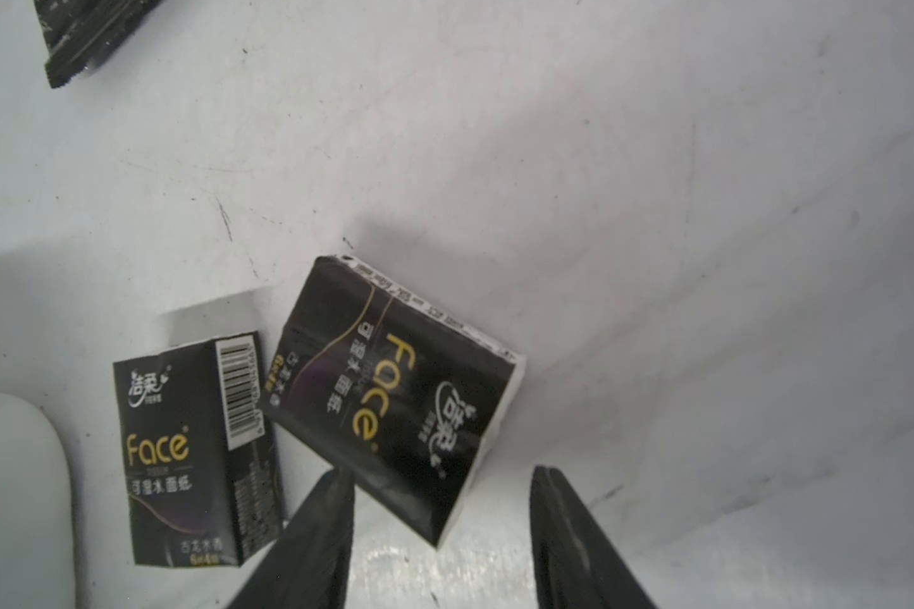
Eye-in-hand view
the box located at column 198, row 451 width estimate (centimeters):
4.7
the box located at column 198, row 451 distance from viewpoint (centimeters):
12.6
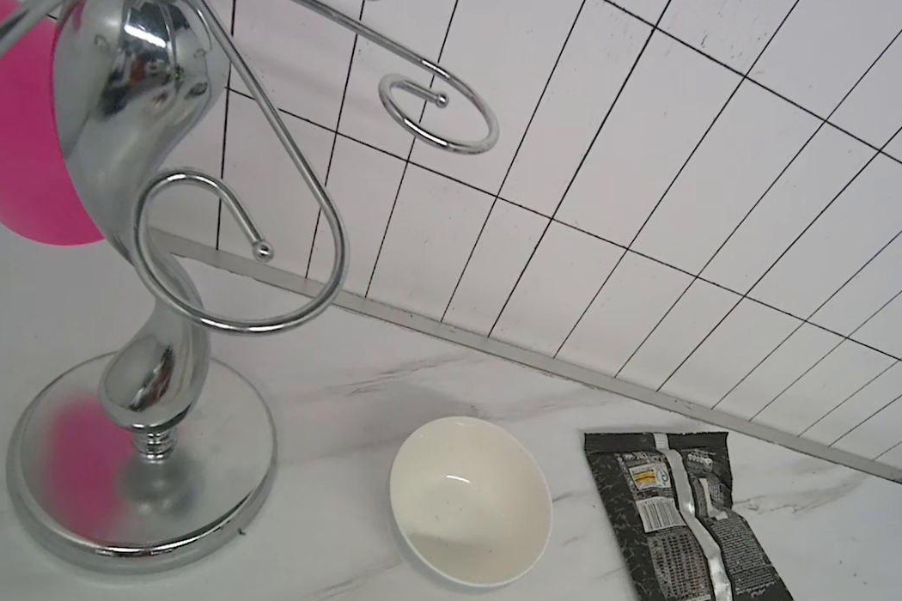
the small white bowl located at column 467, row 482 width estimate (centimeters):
10.9
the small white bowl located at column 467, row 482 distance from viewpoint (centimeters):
44.6
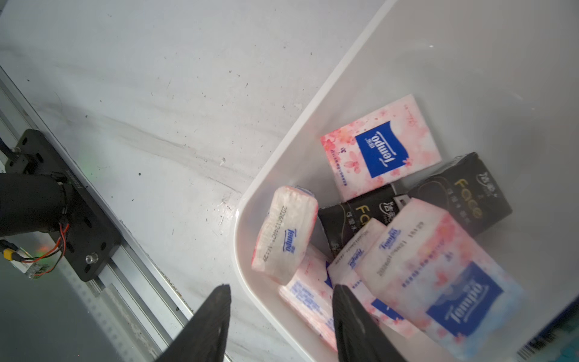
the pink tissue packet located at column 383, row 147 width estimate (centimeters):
5.1
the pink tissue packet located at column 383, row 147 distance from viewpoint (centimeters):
15.3
